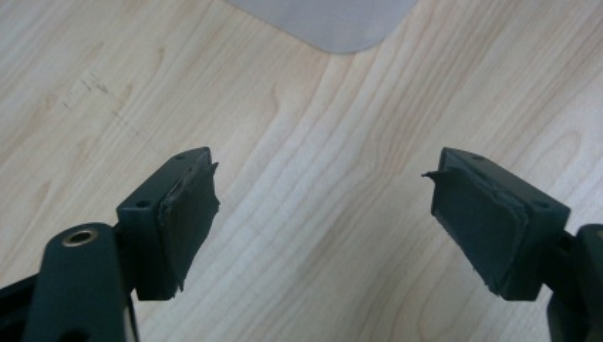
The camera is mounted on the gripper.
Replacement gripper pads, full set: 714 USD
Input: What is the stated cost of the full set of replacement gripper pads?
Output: 714 USD
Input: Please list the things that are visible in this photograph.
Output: Two dark gripper fingers, a wood-grain surface, a flat grey object
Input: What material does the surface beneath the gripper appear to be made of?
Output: Wood or wood-effect laminate
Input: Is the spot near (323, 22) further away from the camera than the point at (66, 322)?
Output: Yes
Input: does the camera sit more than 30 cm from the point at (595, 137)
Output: No
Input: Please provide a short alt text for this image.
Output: A pair of dark gripper fingers is held open above a pale wood-grain surface, with part of a flat grey item at the top edge.
